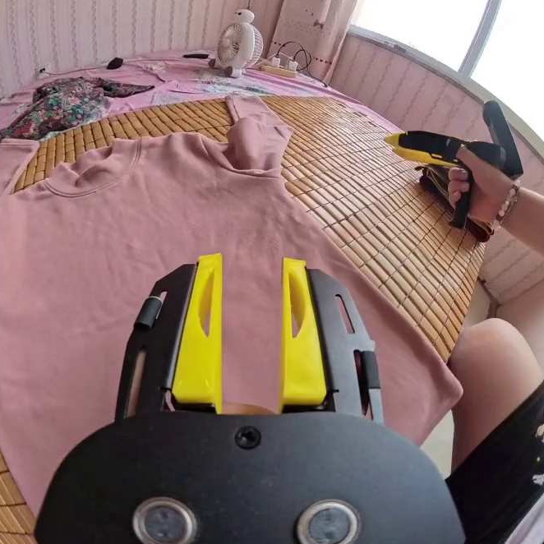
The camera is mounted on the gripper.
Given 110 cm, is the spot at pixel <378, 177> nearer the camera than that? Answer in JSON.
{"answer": true}
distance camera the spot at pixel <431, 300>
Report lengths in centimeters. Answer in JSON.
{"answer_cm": 34.8}
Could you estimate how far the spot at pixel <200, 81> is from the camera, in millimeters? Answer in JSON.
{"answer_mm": 693}
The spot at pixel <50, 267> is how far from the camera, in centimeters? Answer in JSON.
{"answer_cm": 21.7}
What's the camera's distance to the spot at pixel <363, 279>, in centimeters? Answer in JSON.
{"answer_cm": 31.2}
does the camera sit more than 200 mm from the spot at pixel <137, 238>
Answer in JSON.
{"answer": true}
